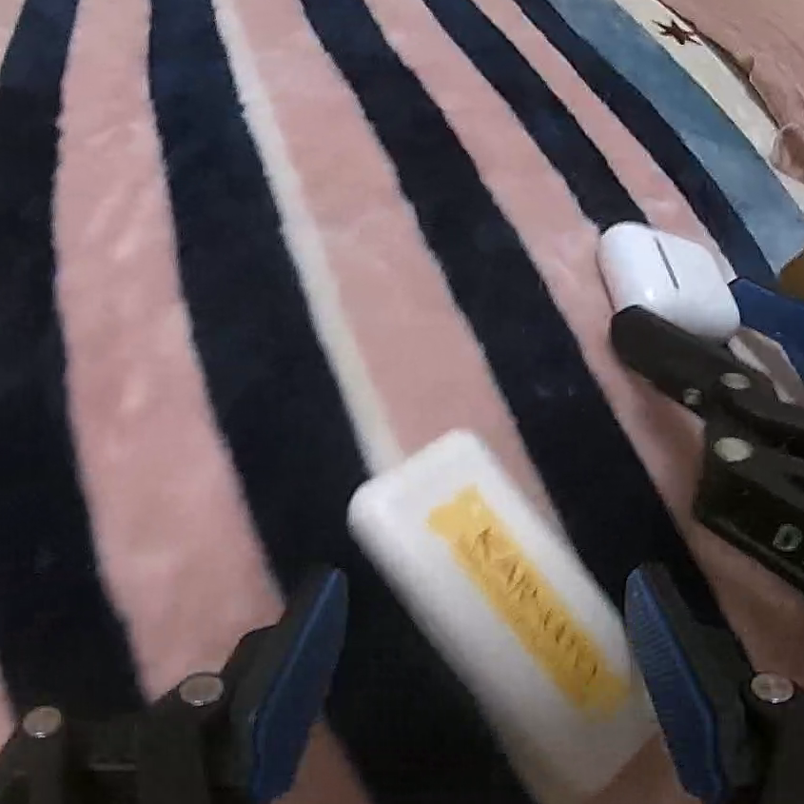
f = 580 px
* **the yellow label width (real):** 1.2 cm
* **the yellow label depth value:** 12.0 cm
